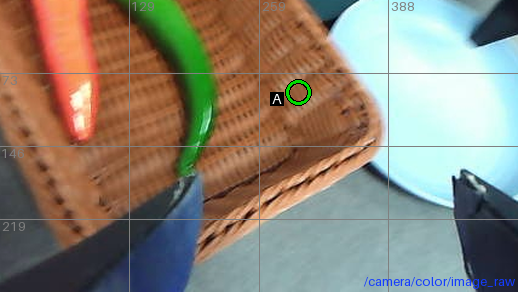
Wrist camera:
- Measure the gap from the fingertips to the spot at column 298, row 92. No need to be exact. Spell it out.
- Twenty-five centimetres.
